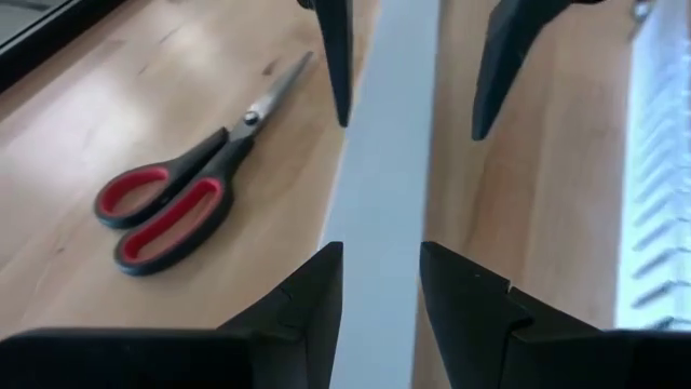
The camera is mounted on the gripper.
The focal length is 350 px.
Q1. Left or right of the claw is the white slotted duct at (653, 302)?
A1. right

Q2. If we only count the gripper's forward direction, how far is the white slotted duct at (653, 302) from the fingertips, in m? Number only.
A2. 0.022

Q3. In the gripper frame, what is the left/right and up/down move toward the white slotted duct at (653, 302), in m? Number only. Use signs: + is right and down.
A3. 0.114, 0.033

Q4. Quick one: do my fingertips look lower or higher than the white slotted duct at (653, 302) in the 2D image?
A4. higher

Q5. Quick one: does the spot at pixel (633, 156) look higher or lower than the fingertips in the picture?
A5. higher

